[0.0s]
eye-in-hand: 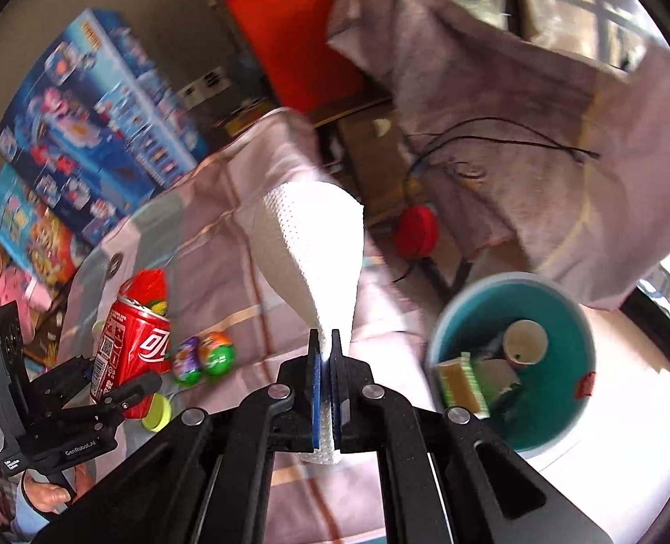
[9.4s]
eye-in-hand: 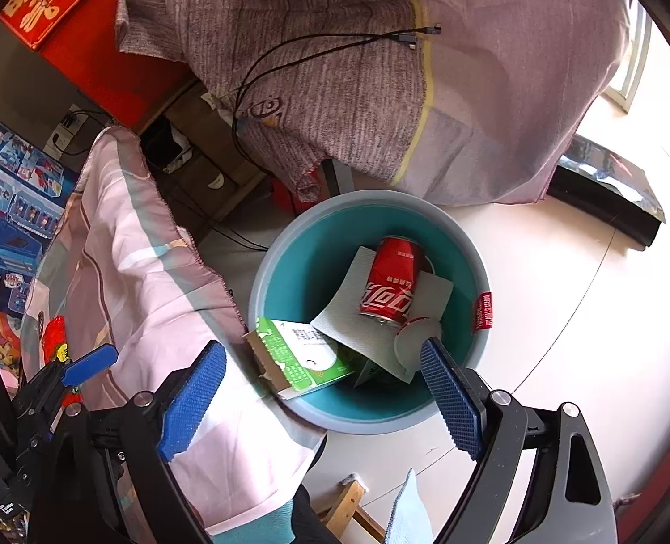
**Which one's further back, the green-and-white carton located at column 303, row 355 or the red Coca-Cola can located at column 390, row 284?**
the red Coca-Cola can

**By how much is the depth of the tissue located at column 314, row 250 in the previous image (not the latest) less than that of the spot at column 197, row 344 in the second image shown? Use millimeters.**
91 mm

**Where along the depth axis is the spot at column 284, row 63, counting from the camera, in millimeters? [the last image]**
299 mm

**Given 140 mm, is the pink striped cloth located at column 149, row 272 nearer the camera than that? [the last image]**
no

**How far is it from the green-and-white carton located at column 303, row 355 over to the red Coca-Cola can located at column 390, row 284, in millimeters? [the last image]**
119 mm

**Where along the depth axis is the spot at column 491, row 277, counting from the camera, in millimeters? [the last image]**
613 mm

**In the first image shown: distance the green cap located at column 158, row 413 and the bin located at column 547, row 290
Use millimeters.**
521 mm

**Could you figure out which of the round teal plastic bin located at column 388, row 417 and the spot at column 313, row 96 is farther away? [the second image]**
the spot at column 313, row 96

